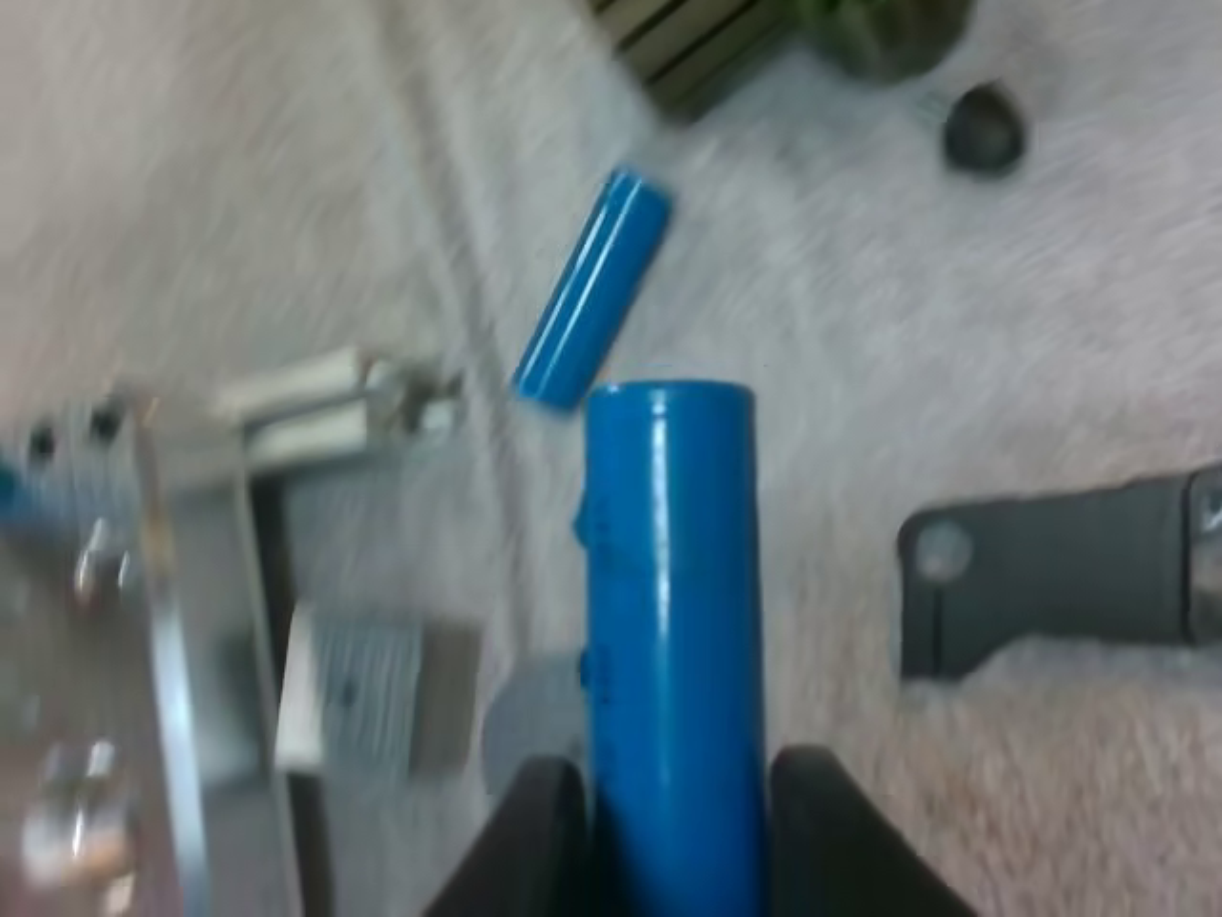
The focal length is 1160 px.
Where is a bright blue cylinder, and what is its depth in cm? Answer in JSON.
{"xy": [669, 631], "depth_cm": 9.6}
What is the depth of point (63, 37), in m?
0.392
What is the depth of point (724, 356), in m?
0.291
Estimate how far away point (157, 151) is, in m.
0.371
